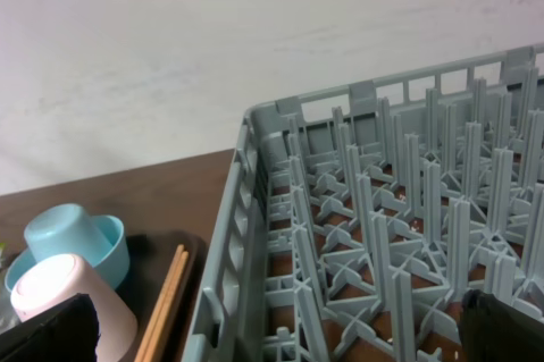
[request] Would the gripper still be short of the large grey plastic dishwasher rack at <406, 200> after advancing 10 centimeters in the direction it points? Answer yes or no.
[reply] Yes
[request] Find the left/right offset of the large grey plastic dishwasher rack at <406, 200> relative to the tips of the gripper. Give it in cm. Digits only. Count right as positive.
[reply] +13.7
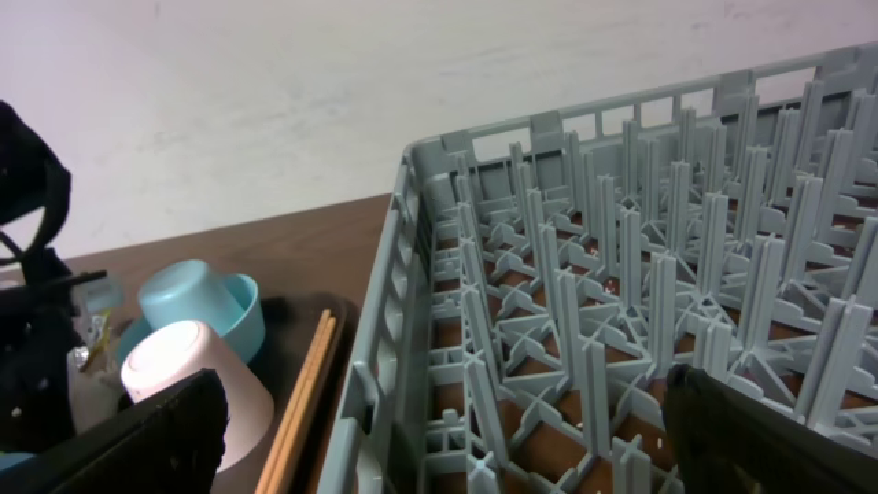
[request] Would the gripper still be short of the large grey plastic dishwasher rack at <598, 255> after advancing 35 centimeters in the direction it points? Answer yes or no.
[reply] No
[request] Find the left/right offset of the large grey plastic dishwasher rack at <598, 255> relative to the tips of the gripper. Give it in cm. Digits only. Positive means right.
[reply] +13.7
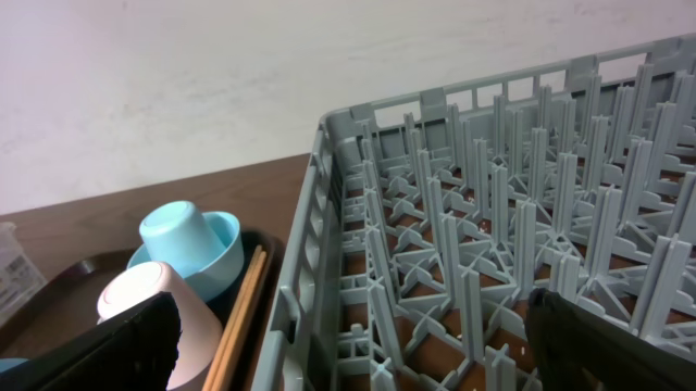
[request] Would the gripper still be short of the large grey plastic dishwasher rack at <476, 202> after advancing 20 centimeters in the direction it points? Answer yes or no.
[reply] Yes
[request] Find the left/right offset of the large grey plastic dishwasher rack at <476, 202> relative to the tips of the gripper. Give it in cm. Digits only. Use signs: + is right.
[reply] +14.0
